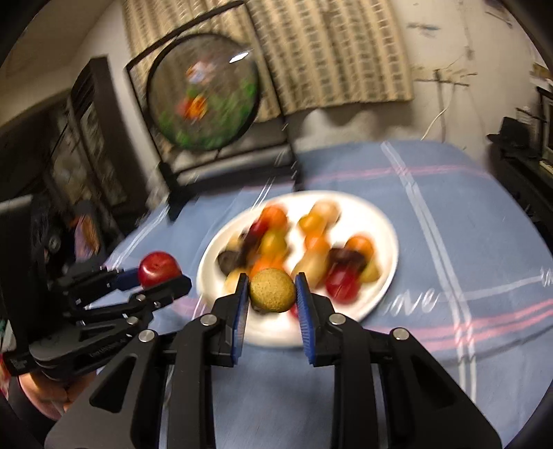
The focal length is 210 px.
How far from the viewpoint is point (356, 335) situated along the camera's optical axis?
68 mm

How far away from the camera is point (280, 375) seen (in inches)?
6.44

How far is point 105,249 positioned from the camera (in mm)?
1500

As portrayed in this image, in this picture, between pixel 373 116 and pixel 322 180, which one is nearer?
pixel 322 180

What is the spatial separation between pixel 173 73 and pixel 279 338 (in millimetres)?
530

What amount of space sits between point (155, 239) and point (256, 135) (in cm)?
83.1

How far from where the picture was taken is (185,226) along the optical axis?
444 mm

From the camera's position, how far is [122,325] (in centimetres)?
8.1

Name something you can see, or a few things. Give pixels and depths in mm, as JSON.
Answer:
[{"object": "small yellow-brown fruit", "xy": [273, 291], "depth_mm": 115}]

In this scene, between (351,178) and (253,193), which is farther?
(253,193)

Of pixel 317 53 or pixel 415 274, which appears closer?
pixel 415 274

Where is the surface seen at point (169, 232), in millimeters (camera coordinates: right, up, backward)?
(-246, -17, -460)

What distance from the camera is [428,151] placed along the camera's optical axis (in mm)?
391

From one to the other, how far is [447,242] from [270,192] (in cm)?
36.9

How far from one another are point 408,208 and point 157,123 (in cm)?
56.9

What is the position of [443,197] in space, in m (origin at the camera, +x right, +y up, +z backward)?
(0.280, 0.047, -0.265)

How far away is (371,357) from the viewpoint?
64 millimetres

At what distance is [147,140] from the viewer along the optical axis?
1258 millimetres
